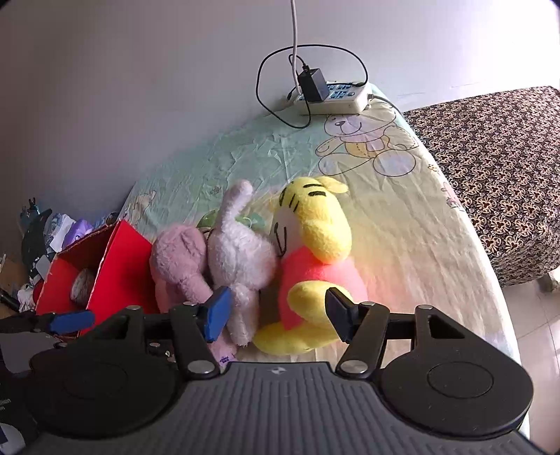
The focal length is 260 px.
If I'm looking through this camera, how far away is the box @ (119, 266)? 12.0in
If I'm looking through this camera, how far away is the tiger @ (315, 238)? 7.6in
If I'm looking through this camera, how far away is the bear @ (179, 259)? 8.8in
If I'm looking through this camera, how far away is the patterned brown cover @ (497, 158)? 15.7in
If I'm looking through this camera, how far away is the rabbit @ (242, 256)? 8.8in
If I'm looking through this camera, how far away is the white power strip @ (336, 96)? 18.5in
